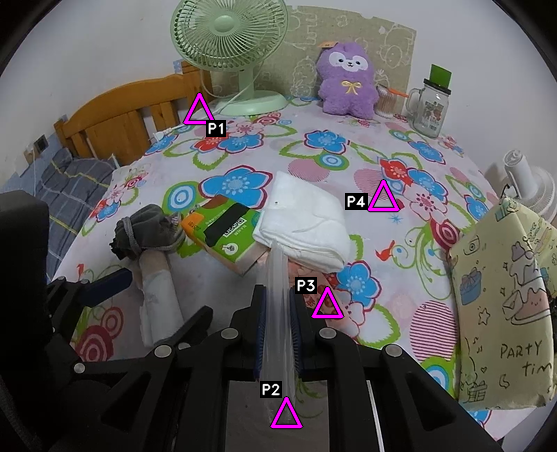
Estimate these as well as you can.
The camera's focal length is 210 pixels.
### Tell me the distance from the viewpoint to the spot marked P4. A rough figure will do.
It's 23 centimeters away.

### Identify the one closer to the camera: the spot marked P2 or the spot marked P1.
The spot marked P2 is the nearer one.

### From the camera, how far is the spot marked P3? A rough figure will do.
I'd estimate 15 centimeters.

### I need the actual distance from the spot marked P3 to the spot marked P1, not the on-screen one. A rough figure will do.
Approximately 63 centimeters.

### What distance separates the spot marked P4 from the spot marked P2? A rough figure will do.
It comes to 24 centimeters.

